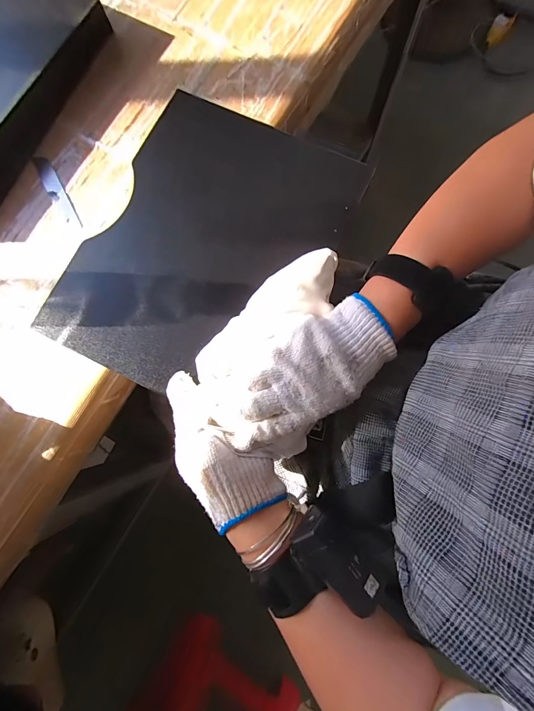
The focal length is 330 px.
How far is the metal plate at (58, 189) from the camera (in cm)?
35.5
